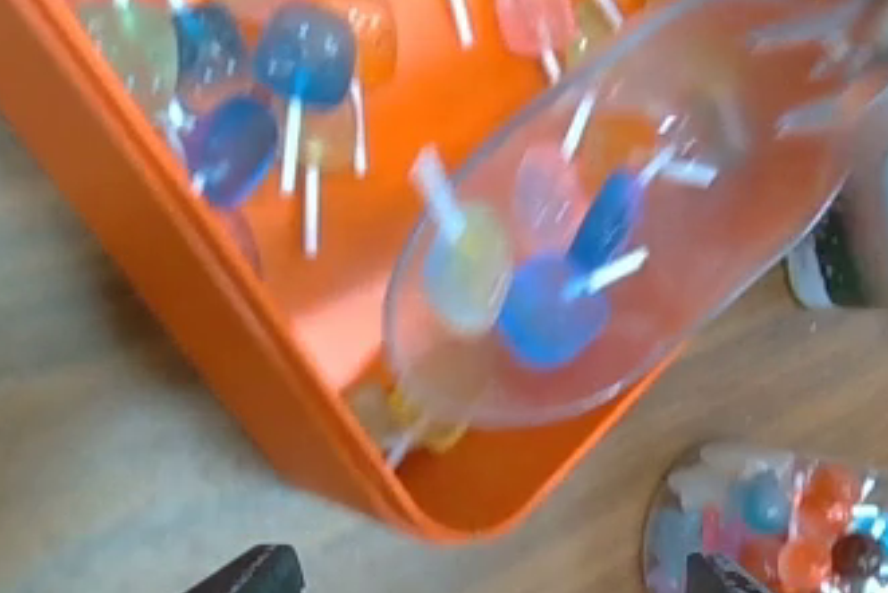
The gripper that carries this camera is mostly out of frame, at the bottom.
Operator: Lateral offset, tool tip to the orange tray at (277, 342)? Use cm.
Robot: left: 3.9
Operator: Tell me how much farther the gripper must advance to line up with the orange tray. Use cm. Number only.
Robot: 4.9
